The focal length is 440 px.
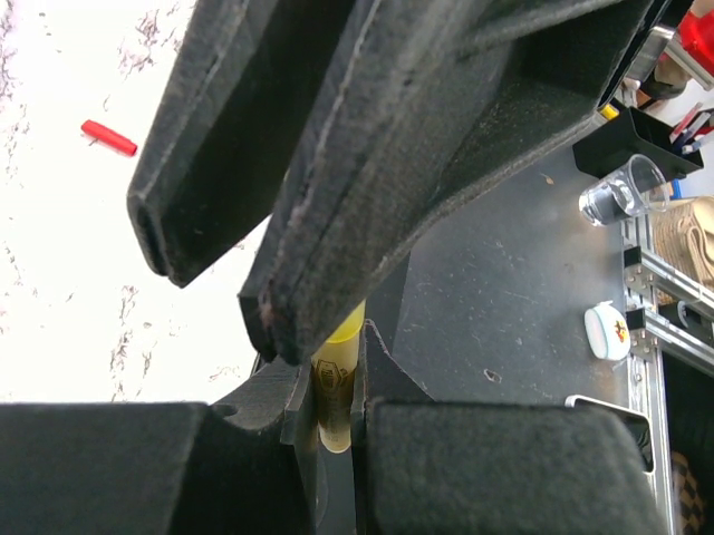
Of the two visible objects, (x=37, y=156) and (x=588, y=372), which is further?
(x=588, y=372)

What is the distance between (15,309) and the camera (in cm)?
30.2

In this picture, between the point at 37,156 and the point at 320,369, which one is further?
the point at 37,156

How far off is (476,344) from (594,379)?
0.205 meters

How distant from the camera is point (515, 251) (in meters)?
0.576

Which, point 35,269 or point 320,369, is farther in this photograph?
point 35,269

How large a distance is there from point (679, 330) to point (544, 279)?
273 mm

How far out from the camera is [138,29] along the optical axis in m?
0.411

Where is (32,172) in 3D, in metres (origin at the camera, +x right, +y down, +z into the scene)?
(-0.252, -0.078, 0.333)

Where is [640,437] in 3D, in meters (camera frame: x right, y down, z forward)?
(0.368, 0.216, 0.569)

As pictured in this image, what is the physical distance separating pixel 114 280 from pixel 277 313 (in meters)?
0.338

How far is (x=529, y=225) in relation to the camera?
0.606 meters

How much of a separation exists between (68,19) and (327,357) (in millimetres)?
447

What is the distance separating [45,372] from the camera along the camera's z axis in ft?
0.983

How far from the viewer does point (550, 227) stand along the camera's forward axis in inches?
24.75

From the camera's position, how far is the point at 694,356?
2.215ft

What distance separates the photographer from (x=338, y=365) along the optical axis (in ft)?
0.341
